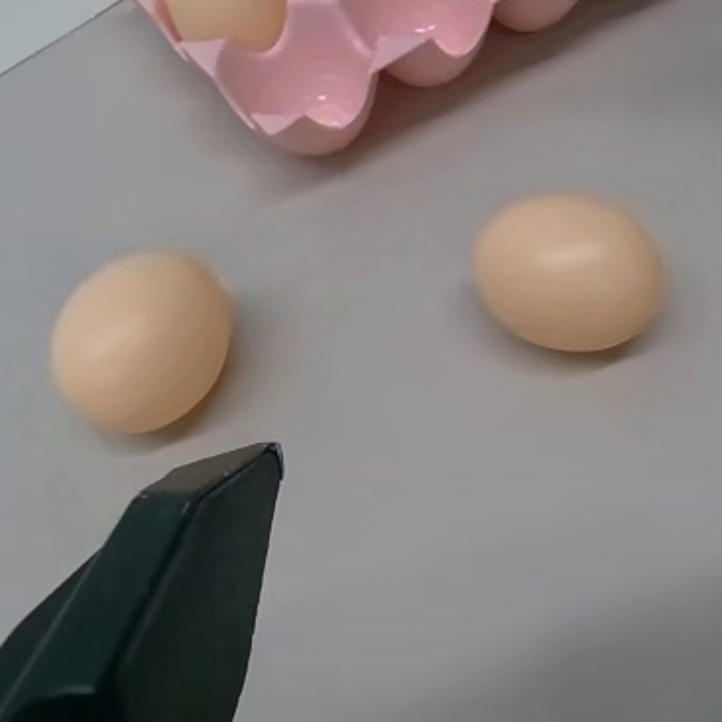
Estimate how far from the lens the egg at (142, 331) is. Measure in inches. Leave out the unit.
7.2
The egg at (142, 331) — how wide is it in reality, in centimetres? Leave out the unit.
4.2
